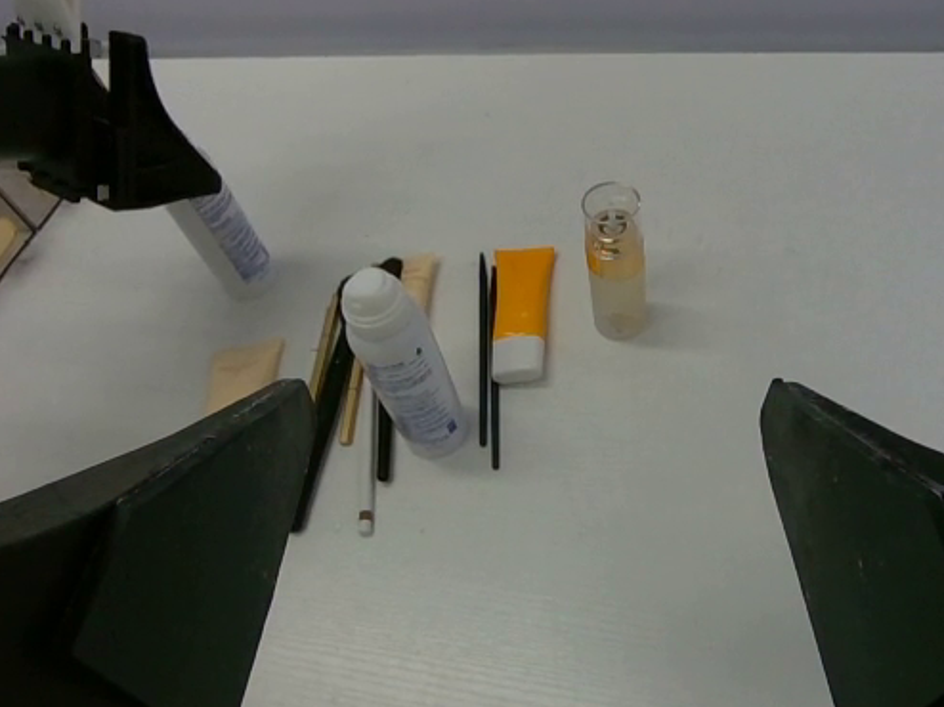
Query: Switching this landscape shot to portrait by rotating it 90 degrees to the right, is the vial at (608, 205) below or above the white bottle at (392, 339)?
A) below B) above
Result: A) below
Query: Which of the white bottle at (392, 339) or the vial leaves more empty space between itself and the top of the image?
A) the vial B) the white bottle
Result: B) the white bottle
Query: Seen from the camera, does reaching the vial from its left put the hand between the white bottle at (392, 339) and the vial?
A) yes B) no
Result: A) yes
